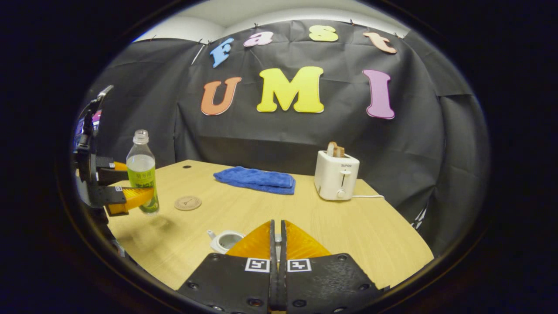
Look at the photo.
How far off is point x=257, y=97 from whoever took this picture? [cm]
About 67.9 cm
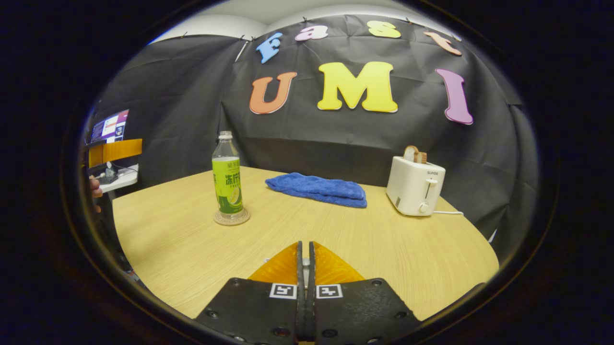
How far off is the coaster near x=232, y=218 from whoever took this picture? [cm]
About 31.1 cm
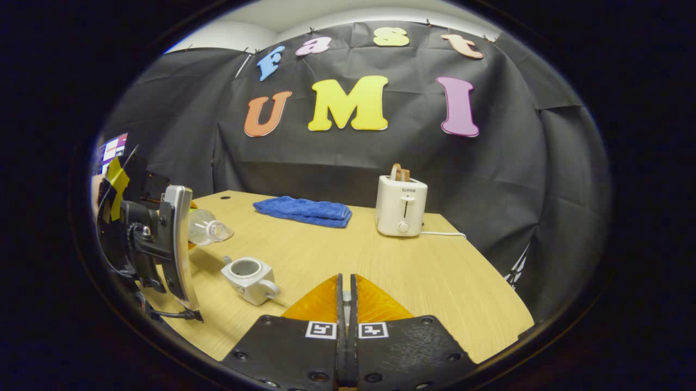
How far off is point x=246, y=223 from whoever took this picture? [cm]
About 46.7 cm
